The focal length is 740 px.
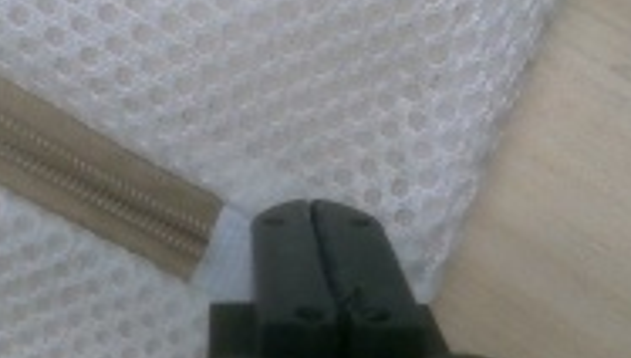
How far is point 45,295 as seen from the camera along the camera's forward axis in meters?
0.11

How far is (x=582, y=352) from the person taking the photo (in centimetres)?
11.2

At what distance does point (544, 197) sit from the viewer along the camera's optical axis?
114 mm

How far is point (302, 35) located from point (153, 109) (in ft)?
0.08

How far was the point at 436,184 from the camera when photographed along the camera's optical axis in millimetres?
114

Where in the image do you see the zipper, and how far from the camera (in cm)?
(187, 227), 9.9 cm

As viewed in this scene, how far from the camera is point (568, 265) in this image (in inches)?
4.44

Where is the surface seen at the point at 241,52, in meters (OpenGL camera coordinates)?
(-0.010, 0.017, -0.100)

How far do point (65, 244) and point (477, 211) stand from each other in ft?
0.20

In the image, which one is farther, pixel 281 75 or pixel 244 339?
pixel 281 75

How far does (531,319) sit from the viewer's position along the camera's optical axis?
11.3 cm

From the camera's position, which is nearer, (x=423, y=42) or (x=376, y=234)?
(x=376, y=234)

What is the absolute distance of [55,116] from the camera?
3.91 inches

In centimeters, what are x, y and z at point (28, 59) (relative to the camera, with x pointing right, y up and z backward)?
(-4.0, 1.6, -9.8)

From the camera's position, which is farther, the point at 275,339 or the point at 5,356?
the point at 5,356

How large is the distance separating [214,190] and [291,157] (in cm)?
1.4

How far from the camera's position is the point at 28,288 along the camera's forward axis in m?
0.11
